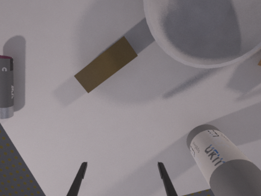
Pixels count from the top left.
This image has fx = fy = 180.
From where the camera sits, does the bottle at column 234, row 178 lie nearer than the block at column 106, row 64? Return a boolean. True
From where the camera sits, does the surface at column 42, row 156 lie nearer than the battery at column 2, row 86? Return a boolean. False
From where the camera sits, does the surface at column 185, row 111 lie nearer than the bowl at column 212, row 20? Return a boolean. False
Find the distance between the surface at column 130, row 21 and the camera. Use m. 0.196 m.
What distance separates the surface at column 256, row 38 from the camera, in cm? 16.6 cm.
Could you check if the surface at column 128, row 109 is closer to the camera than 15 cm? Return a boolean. False
